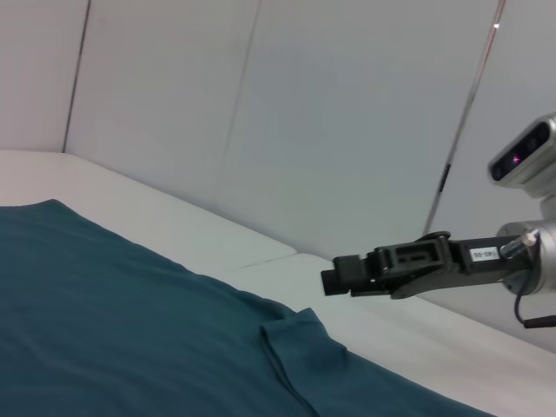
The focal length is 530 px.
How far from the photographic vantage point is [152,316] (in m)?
0.50

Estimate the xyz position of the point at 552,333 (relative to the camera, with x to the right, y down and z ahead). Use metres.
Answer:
(0.382, 0.166, 0.729)

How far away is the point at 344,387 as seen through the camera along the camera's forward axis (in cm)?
46.2

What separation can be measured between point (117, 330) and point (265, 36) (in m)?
0.61

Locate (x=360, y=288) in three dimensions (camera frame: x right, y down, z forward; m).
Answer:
(0.080, 0.070, 0.483)

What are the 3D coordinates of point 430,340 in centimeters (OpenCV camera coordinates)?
(19.3, 15.6, 64.9)

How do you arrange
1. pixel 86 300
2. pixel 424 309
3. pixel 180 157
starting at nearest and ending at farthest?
pixel 86 300, pixel 424 309, pixel 180 157

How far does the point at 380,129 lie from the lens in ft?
2.67

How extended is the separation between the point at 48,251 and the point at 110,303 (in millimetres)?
134

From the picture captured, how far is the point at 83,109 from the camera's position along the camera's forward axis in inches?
43.59

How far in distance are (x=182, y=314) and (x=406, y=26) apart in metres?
0.54

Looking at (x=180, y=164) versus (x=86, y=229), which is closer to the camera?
(x=86, y=229)

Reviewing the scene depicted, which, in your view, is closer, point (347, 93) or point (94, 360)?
point (94, 360)

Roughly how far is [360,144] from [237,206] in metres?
0.26

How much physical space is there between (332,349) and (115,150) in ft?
2.43

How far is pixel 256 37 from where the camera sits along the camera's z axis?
2.974 feet

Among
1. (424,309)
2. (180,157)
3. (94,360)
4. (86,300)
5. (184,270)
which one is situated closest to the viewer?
(94,360)

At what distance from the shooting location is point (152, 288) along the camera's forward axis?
0.56 meters

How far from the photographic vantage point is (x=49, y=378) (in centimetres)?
37.2

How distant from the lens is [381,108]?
0.81m

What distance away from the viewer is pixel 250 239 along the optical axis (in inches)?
34.31

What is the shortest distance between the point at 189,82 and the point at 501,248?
682 mm

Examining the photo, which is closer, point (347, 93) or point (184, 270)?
point (184, 270)
